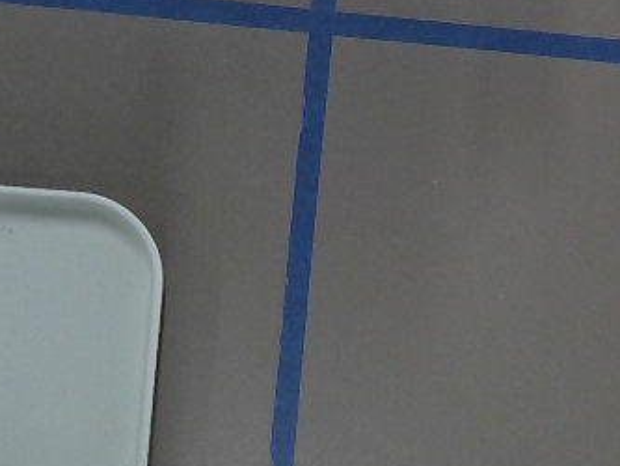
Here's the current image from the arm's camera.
Query: How far from the camera would you say the spot at pixel [419, 226] is? Give it in centimetres. Digits only.
Result: 36.4
Query: Does the gap between the lens and the spot at pixel [185, 362] exceed 20 centimeters? Reply YES or NO.
Result: YES.
Query: Distance, the spot at pixel [419, 226] to the spot at pixel [524, 427]? Give it in centimetres. Digits only.
Result: 9.7
Query: Estimate how far from the lens the spot at pixel [140, 325] is. Give it in centimetres. Digits only.
Result: 35.8
Query: Distance of the spot at pixel [272, 336] from the lens? Give it in centimetres. Digits only.
Result: 36.3
Query: Camera-to-spot at pixel [455, 260] range? Give it in centimetres. Digits only.
Result: 36.5
